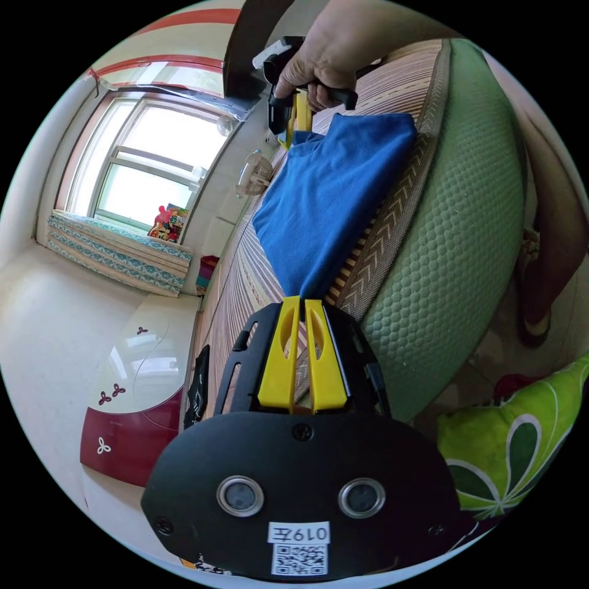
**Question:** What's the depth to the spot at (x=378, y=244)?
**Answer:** ~21.2 cm.

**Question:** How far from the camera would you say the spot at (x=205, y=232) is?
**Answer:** ~283.6 cm.

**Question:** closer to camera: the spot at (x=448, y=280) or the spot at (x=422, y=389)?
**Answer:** The spot at (x=448, y=280).

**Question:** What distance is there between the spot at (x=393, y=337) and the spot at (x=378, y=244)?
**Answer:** ~12.4 cm.

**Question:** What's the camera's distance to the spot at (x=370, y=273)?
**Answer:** ~22.0 cm.

